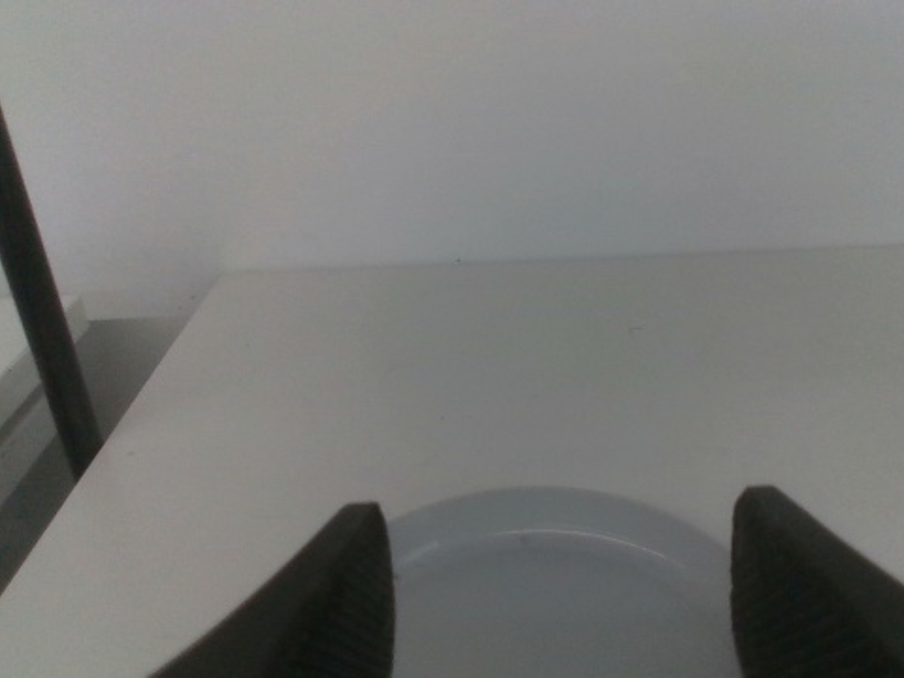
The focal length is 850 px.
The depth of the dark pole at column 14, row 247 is 396 millimeters.
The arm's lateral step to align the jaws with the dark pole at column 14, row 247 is 246 millimeters to the left.
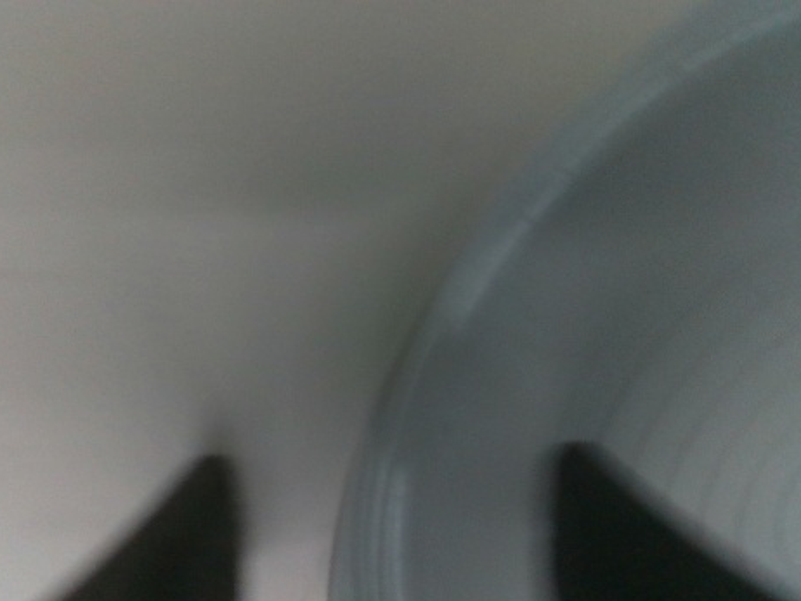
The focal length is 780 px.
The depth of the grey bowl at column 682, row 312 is 117 millimeters.
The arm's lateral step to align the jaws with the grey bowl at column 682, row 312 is 43 millimeters to the right.
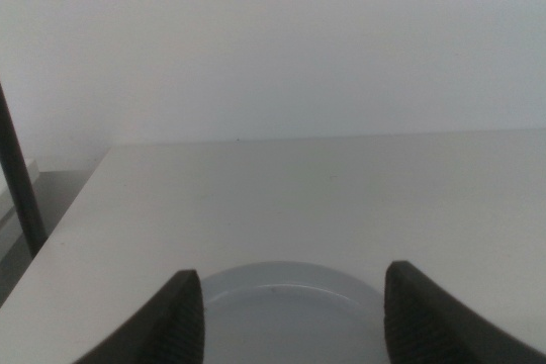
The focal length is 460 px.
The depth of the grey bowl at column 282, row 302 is 357 millimeters.
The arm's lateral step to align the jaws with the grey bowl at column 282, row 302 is 3 millimeters to the left.
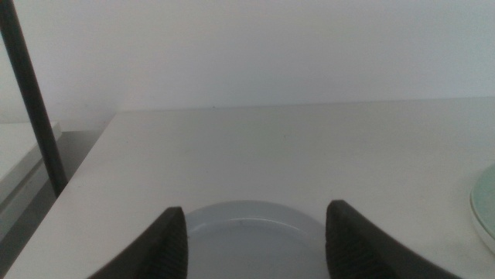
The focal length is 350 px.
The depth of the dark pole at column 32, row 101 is 396 millimeters.
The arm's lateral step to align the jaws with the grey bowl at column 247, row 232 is 3 millimeters to the left.
